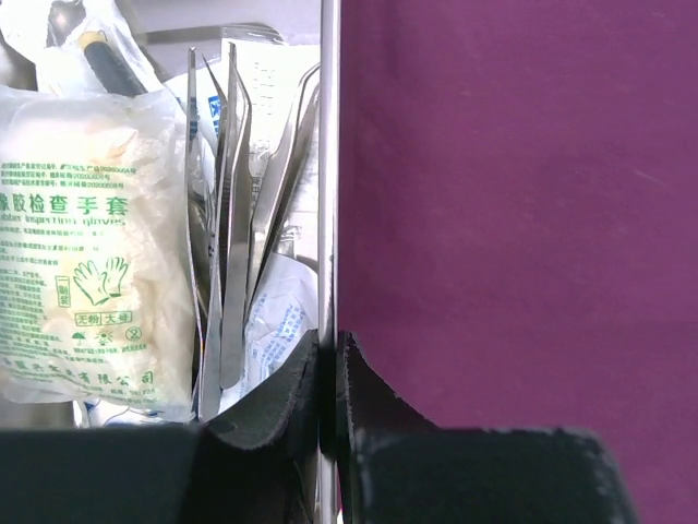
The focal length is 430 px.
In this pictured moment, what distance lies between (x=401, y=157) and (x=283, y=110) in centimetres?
5.6

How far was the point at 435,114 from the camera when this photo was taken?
18.6cm

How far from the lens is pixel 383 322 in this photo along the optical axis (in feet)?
0.678

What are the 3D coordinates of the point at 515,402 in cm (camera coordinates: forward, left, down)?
(20.9, -7.9, 6.7)

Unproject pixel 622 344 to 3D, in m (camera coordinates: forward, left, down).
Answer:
(0.198, -0.125, 0.037)

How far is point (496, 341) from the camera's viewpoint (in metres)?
0.203

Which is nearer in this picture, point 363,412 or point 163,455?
point 163,455

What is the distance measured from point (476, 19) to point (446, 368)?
0.157m

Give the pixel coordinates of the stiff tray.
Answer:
(329,164)

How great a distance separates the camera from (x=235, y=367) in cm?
18.4

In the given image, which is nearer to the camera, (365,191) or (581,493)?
(581,493)

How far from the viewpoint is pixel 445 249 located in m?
0.197

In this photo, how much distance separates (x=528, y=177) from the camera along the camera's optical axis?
18.7cm

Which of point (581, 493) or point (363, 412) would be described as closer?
point (581, 493)

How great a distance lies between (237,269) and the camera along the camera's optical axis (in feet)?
0.593

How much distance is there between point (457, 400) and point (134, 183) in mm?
173

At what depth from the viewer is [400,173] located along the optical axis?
0.630 feet
